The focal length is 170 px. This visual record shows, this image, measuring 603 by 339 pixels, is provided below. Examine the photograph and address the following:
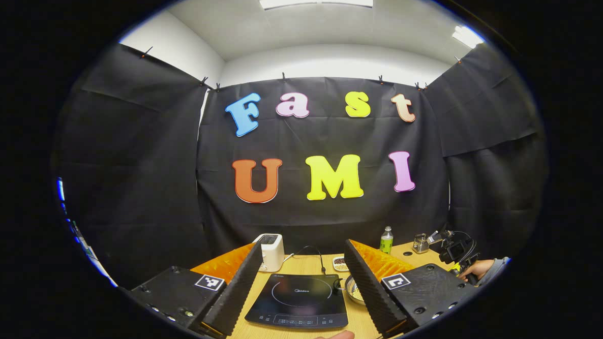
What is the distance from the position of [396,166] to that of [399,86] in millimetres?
818

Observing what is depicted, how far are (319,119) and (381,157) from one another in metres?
0.49

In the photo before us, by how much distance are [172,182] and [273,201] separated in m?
0.62

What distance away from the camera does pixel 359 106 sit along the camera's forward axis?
1.02 meters

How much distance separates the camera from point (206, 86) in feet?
3.33

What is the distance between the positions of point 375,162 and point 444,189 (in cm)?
58.3

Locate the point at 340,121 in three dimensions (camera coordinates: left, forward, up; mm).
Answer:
(-253, 1004, 358)

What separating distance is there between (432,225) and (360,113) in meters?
1.01

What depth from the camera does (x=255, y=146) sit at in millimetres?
1007

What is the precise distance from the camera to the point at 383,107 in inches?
39.15

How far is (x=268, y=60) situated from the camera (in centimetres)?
130.4

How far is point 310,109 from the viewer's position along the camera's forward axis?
3.399 feet

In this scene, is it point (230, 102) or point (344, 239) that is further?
point (230, 102)

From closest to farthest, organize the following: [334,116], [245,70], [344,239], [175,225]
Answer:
[175,225], [344,239], [334,116], [245,70]

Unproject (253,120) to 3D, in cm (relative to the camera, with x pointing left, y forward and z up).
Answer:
(32.9, 104.6, 38.4)

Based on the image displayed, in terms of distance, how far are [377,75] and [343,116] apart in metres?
0.66

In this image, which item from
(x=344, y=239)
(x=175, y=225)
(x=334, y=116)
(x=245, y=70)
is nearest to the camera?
(x=175, y=225)

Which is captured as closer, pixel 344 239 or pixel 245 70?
pixel 344 239

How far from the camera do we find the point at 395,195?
879 millimetres

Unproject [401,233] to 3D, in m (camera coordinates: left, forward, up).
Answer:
(-0.630, 0.807, -0.451)

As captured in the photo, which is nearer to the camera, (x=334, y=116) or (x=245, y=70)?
(x=334, y=116)

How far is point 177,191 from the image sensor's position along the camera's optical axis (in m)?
0.71

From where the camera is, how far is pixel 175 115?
753 millimetres
